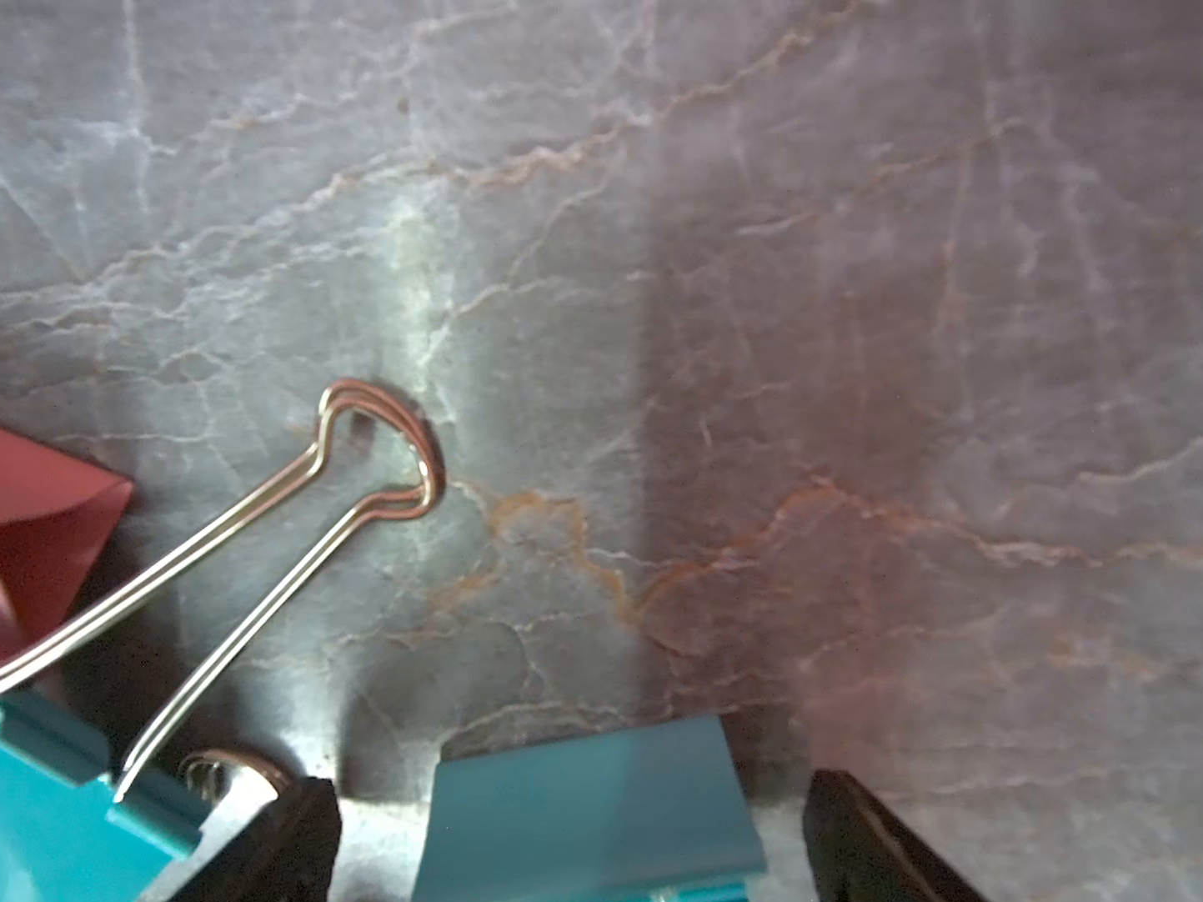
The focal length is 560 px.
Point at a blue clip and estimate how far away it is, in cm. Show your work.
Position in the image: (593, 839)
Opposite edges: (417, 878), (751, 818)
Span in the image = sqrt((751 - 417)^2 + (878 - 818)^2) = 339 px
True span ≈ 5.1 cm
Distance from the camera = focal length * true span / span in the image = 560 * 5.1 / 339 = 8.4 cm
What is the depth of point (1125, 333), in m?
0.088
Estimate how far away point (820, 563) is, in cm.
9.5
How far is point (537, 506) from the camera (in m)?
0.095
